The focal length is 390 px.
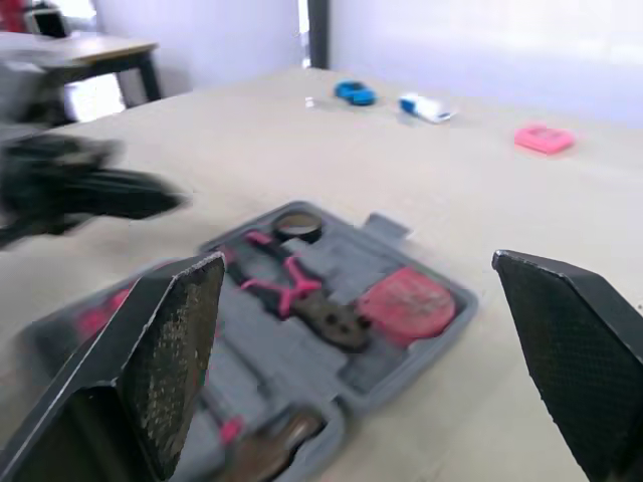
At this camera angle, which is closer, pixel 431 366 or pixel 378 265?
pixel 431 366

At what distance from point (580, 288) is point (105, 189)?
0.838 ft

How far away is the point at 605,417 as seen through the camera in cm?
6.3

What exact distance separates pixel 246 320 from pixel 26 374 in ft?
0.477

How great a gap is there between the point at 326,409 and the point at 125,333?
0.169 meters

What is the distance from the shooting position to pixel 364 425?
0.214 m

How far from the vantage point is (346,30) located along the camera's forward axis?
91.4cm

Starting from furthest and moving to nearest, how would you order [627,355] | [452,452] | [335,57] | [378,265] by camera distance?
[335,57] → [378,265] → [452,452] → [627,355]

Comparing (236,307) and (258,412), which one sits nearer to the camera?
(258,412)

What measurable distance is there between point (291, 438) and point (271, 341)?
0.066 meters

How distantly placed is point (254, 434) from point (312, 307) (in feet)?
0.295

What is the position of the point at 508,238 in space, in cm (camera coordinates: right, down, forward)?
(17.0, -0.2, 35.4)

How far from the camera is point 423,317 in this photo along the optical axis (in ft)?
0.839

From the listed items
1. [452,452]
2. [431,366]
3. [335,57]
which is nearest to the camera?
[452,452]

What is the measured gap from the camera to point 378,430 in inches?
8.36

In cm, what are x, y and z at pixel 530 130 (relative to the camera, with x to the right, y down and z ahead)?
(29.5, -15.6, 54.9)

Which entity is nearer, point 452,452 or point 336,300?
point 452,452

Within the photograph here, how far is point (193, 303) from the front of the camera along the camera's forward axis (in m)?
0.080

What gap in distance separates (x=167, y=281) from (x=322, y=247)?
267 millimetres

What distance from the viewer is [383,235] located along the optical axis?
0.343 meters

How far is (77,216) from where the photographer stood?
0.259 meters

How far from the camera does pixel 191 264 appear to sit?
0.083 metres

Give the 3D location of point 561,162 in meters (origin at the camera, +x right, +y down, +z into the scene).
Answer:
(0.298, -0.098, 0.484)
